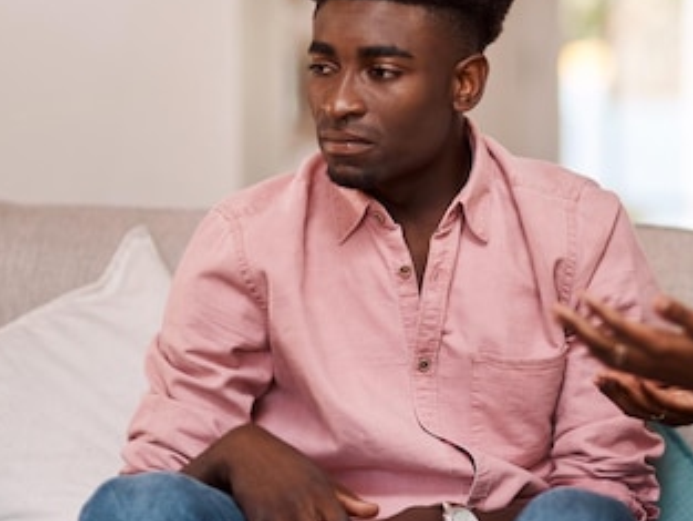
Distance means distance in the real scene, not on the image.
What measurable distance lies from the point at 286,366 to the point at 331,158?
0.83 feet

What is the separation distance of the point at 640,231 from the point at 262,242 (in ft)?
2.20

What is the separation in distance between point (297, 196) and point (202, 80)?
3.88ft

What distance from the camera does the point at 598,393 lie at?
6.87 ft

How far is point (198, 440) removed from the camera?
2079mm

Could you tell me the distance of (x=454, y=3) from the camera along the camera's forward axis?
2.10 metres

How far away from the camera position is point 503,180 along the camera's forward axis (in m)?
2.21

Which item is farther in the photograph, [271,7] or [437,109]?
[271,7]

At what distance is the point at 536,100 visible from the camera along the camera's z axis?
20.2 feet

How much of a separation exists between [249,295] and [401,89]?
0.30m

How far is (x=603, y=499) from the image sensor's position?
184cm

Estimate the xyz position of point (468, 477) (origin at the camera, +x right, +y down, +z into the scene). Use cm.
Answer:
(14, 24, 206)

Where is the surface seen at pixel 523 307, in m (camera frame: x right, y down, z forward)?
(0.21, 0.05, 2.13)

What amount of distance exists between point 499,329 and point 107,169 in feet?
4.58

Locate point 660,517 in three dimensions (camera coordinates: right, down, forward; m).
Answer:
(0.38, 0.31, 2.23)

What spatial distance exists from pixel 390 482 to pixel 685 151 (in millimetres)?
4278

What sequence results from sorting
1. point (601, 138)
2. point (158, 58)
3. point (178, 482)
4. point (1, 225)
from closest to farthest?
point (178, 482) → point (1, 225) → point (158, 58) → point (601, 138)

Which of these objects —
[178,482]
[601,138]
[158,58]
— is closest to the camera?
[178,482]

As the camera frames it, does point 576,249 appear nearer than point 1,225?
Yes

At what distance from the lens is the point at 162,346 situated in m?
2.14

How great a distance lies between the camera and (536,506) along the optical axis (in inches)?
71.5

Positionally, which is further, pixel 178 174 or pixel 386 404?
pixel 178 174

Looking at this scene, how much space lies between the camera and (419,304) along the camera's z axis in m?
2.12
